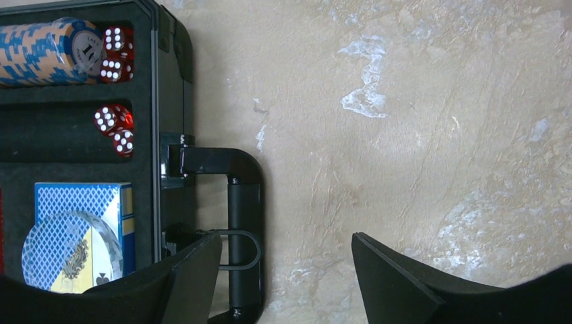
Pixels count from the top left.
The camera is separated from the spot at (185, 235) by 20.2 cm.
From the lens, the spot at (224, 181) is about 23.1 cm away.
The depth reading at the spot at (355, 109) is 21.1 cm.
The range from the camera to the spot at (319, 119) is 21.6 cm.
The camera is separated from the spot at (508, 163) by 19.3 cm.
